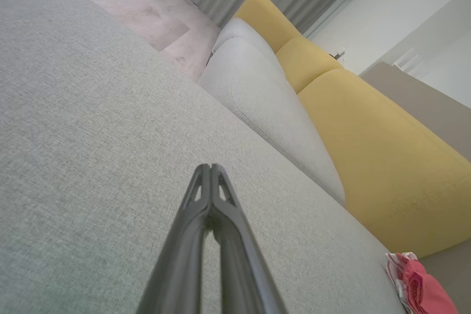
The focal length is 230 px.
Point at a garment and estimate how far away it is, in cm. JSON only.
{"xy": [419, 288], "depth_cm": 34.9}
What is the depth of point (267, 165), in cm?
35.3
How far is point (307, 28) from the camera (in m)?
3.22
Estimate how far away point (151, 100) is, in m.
0.25
